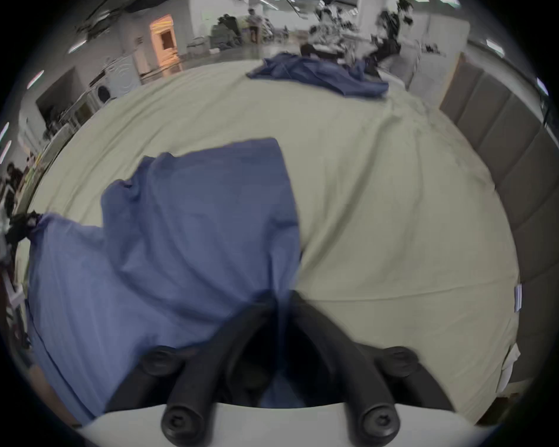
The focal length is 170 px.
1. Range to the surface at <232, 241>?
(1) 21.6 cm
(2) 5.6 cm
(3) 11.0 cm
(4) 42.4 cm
3
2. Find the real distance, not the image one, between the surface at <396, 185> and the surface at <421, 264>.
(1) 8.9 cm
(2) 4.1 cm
1
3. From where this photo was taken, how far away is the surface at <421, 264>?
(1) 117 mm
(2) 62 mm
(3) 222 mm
1
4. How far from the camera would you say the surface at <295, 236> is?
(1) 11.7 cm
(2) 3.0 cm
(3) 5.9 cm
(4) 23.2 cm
1
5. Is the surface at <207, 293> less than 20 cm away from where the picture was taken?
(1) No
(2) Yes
2
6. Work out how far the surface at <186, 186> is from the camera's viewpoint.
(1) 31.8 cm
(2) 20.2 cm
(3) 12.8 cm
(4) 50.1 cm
3
